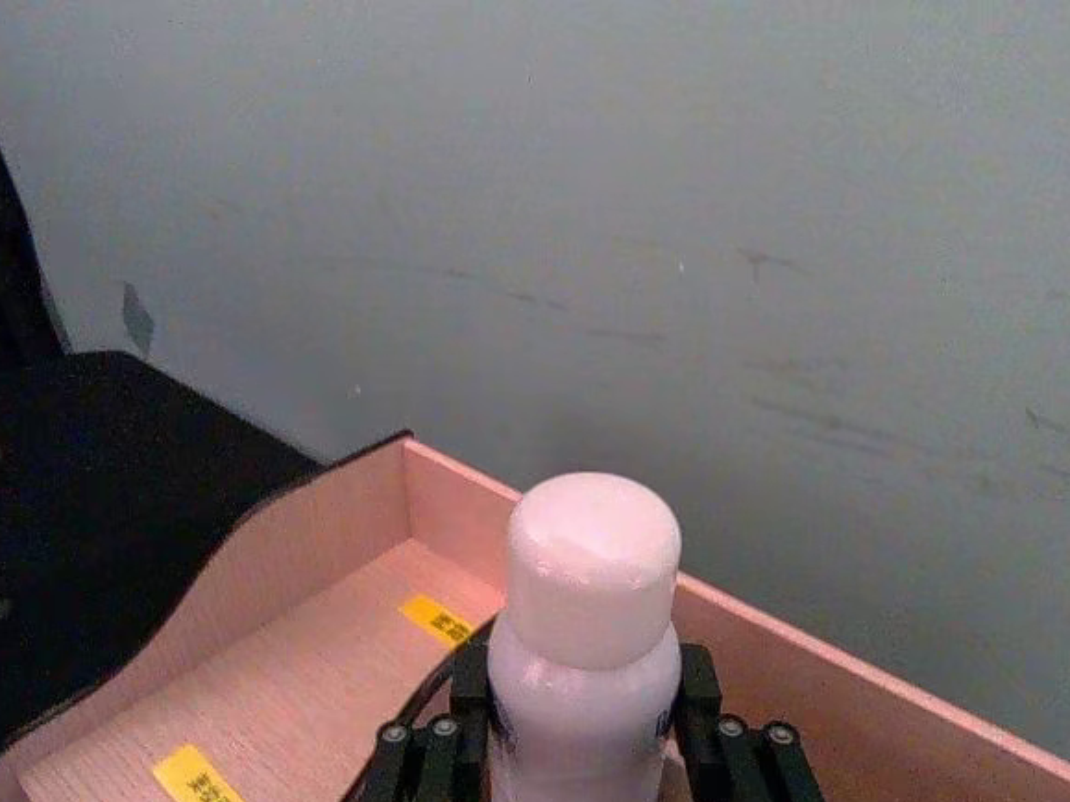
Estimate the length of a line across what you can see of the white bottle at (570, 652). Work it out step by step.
True span: about 3.8 cm
Opposite edges: (490, 652), (679, 652)
Span in pixels = 679 - 490 = 189 px
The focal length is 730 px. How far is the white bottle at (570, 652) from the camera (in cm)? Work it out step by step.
Depth = focal length * true span / span in pixels = 730 * 3.8 / 189 = 14.7 cm
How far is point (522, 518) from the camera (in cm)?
13.9
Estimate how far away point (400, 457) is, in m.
0.328
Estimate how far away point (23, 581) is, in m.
0.446
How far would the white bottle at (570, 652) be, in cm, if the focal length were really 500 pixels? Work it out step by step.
Depth = focal length * true span / span in pixels = 500 * 3.8 / 189 = 10.1 cm
